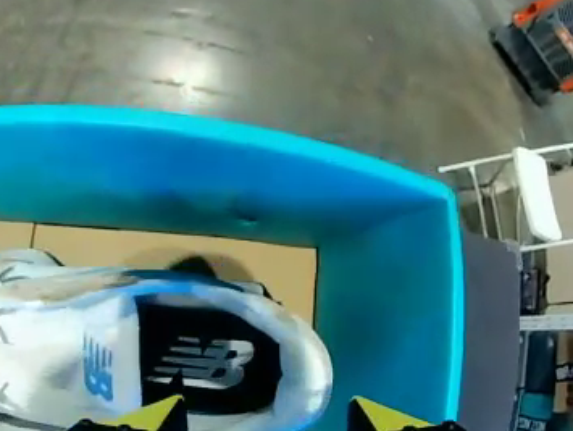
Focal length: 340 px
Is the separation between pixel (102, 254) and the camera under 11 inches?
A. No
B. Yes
B
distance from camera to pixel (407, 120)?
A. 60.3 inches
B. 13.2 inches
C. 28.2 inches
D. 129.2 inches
A
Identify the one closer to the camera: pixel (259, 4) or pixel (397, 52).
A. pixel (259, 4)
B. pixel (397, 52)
A
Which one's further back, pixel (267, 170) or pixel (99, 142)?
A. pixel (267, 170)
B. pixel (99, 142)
A
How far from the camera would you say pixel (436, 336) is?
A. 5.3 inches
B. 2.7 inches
A
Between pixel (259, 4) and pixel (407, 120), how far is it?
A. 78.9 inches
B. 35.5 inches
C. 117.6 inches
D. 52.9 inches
B
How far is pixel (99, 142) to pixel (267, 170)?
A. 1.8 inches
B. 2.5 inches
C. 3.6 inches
B
